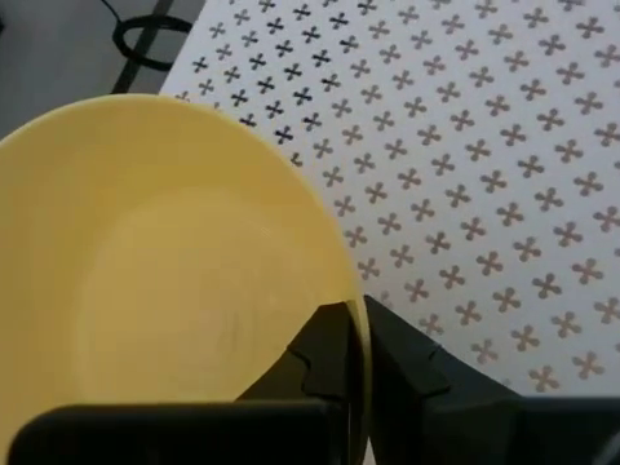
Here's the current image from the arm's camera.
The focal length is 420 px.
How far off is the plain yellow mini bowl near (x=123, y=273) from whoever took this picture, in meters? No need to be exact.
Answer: 0.14 m
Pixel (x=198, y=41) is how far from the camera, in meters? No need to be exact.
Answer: 0.18 m
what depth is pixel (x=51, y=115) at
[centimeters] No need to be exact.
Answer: 11 cm
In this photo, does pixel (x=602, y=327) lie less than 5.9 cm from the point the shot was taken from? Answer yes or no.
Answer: no
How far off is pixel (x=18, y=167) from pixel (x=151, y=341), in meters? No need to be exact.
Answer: 0.07 m
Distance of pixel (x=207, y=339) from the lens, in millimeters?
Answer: 138 mm
